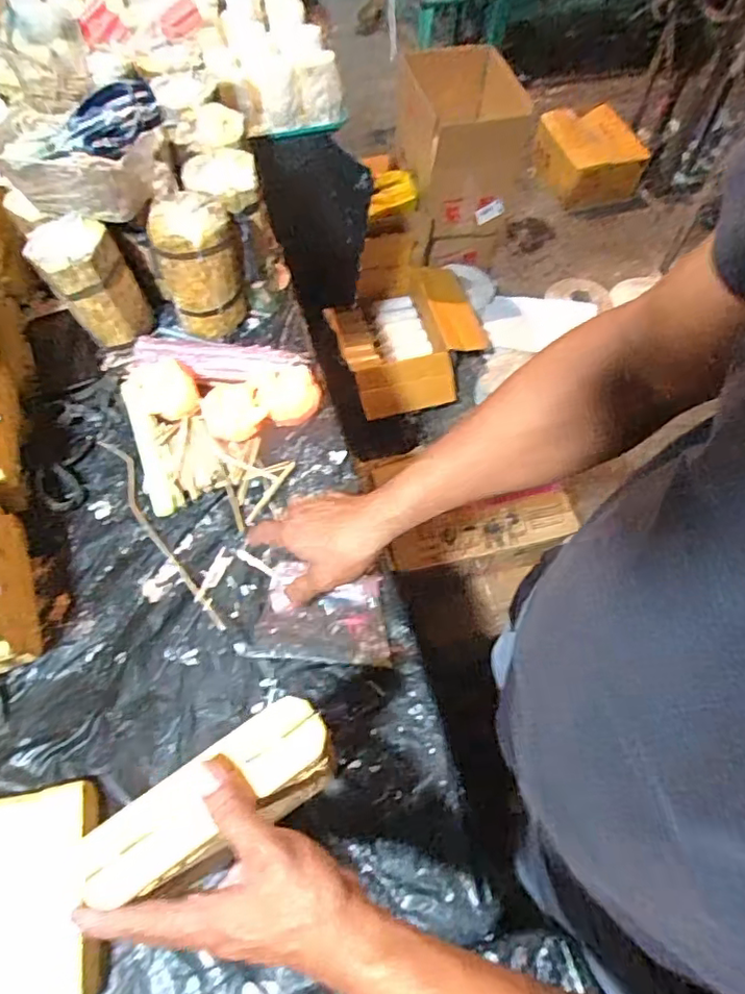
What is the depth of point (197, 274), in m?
0.716
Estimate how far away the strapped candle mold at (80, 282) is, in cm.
73.8
